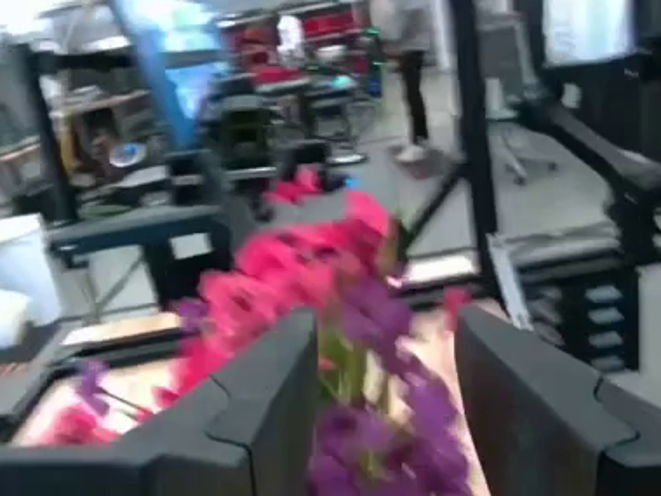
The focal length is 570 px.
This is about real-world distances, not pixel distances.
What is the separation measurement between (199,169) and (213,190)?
2.8 centimetres

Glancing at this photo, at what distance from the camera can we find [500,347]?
0.282 feet

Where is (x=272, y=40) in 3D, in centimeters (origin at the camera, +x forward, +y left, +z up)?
(465.2, 48.6, 172.9)

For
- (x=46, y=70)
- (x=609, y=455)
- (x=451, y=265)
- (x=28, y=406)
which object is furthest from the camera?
(x=46, y=70)

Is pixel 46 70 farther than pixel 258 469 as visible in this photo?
Yes

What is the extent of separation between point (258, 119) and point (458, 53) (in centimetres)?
29.5

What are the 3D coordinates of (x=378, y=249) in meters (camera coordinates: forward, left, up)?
(0.294, -0.025, -0.001)

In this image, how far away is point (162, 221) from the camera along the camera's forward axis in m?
1.207

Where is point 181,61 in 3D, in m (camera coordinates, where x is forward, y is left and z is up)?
(1.272, 0.339, 0.424)

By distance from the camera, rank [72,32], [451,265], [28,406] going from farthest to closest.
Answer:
[72,32] → [451,265] → [28,406]

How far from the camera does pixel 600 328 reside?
89.0 cm

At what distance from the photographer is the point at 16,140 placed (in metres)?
4.716

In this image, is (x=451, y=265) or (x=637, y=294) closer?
(x=637, y=294)

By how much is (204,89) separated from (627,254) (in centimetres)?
101.0

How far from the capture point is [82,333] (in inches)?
40.52

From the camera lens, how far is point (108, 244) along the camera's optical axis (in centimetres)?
122.2

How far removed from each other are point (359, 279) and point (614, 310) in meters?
0.742

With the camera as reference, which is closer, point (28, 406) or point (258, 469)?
point (258, 469)

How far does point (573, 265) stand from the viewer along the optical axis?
2.934 feet

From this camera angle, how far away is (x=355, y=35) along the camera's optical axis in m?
4.691

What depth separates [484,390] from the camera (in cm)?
9.1

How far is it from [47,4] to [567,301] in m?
4.909
